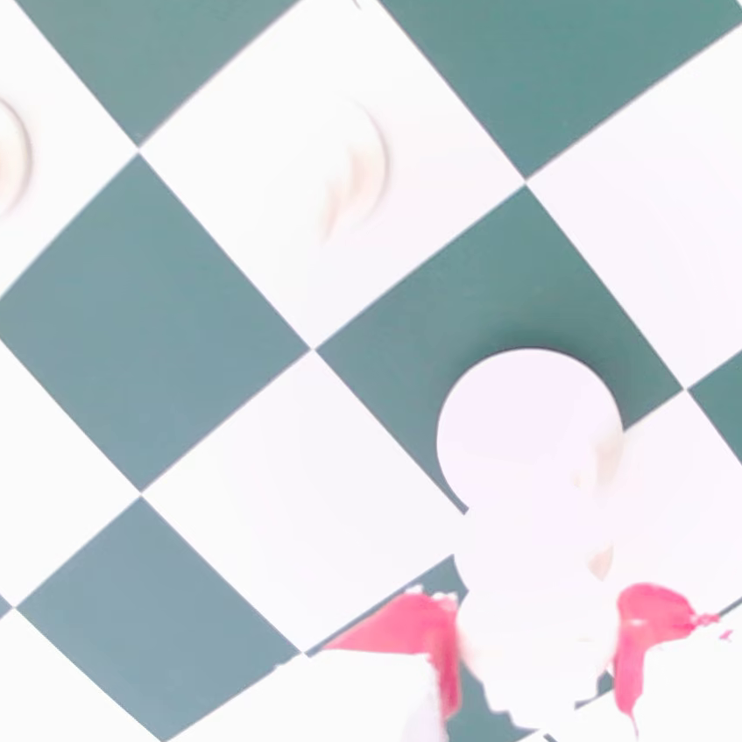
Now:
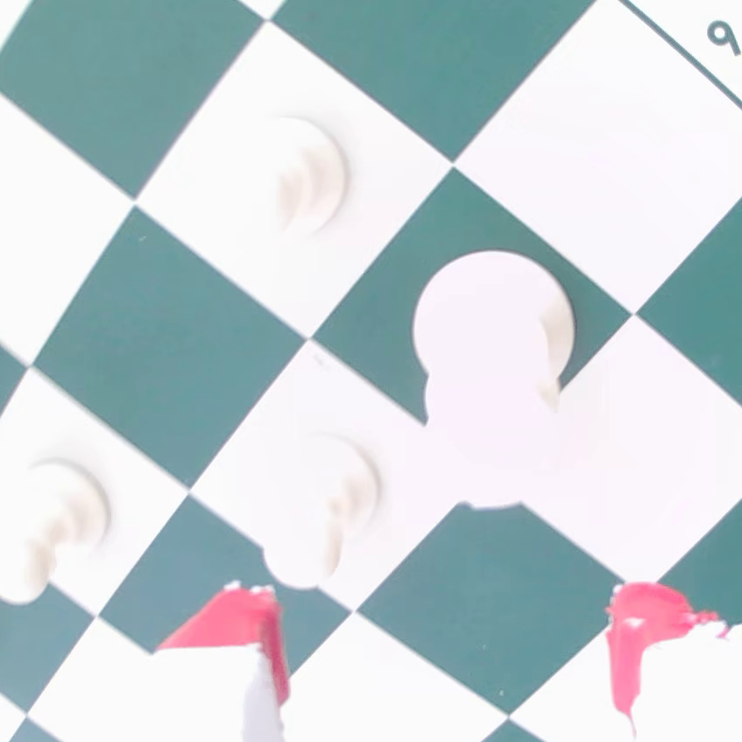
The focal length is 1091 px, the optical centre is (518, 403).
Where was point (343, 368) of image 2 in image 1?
[376, 18]
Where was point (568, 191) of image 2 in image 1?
out of view
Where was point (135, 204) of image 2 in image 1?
out of view
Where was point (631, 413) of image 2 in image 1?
[719, 147]
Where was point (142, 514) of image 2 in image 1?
[70, 181]
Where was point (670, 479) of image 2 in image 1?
out of view
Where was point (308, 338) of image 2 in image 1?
out of view
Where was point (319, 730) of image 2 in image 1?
[230, 515]
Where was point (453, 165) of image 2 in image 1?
out of view
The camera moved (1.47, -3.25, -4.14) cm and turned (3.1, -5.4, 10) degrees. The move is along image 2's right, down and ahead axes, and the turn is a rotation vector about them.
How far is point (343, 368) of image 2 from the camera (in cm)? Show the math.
Match in image 1: (376, 18)
Lens distortion: too large to triangulate
Depth ~ 17.0 cm
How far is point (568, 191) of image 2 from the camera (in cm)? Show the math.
Match in image 1: out of view, so can't triangulate
Depth ~ 16.0 cm
